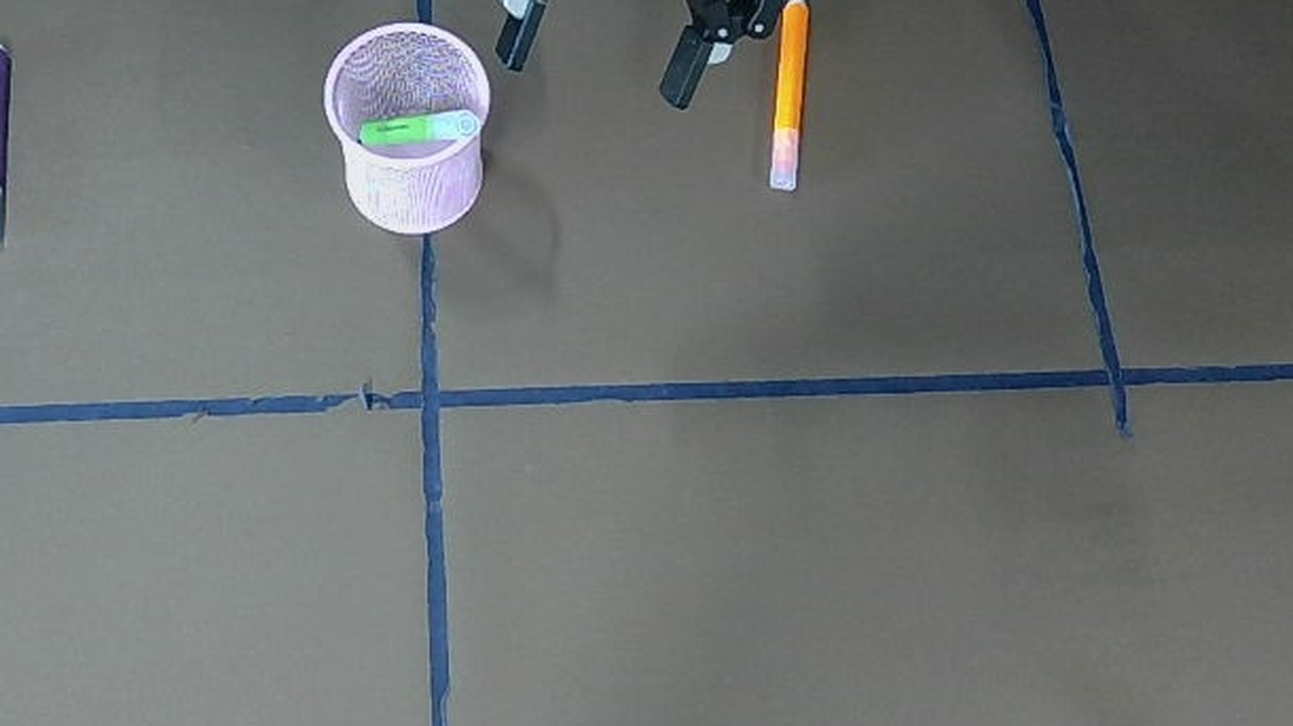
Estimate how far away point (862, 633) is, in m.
0.79
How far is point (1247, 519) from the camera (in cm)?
82.5
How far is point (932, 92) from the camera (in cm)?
92.9
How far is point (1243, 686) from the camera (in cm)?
78.6
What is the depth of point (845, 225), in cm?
88.9
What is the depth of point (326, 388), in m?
0.83
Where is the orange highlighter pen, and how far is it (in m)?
(796, 26), 0.938 m
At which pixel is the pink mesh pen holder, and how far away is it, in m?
(405, 98), 0.896 m
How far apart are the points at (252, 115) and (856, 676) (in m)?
0.48
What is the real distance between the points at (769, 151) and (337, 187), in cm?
26.8
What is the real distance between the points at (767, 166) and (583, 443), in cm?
21.5
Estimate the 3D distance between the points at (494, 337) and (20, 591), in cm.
29.1
